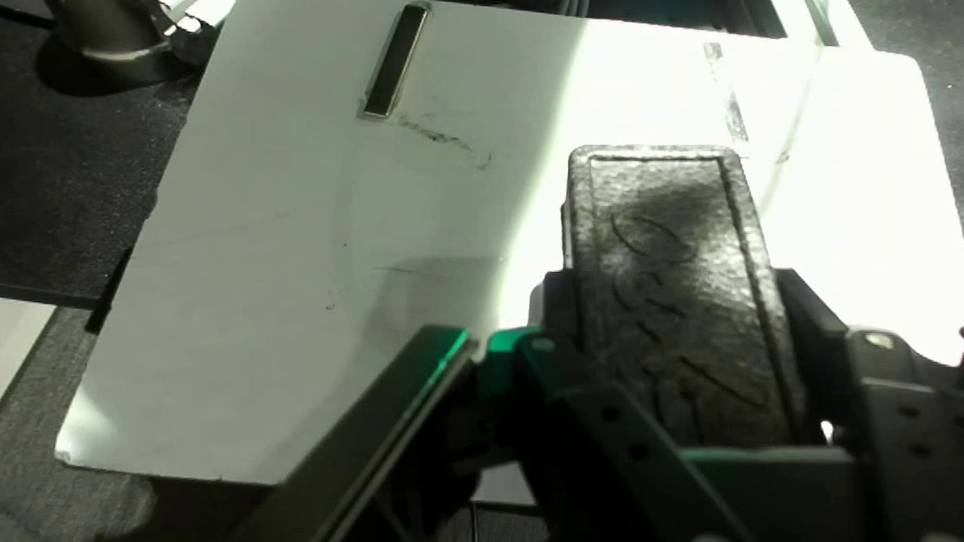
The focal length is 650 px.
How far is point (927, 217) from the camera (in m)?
0.256
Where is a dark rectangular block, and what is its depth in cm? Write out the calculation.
Position in the image: (660, 217)
Opposite edges: (577, 321), (773, 274)
Span in the image = √((773 - 577)² + (321 - 274)²) = 202 px
True span ≈ 4.7 cm
Distance = focal length × true span / span in the image = 650 × 4.7 / 202 = 15.1 cm
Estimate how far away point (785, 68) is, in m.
0.288
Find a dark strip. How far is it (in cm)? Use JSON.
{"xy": [397, 61], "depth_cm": 26.7}
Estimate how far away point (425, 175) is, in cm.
24.4
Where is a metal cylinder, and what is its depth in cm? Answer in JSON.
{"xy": [93, 3], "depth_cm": 28.6}
